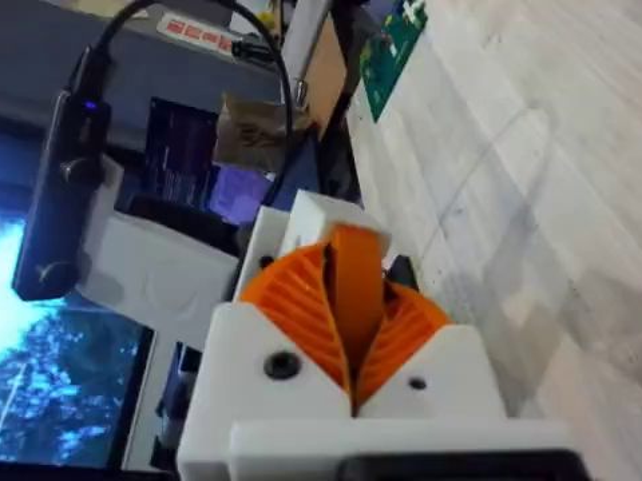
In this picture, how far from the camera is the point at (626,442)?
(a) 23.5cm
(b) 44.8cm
a
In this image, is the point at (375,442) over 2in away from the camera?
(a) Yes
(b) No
a
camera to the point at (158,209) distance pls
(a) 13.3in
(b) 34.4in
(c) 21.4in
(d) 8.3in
a
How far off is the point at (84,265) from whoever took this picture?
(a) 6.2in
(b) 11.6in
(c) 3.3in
b
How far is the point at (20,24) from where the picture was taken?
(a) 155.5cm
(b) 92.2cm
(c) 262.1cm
c
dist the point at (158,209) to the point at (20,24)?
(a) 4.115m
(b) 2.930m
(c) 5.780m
b
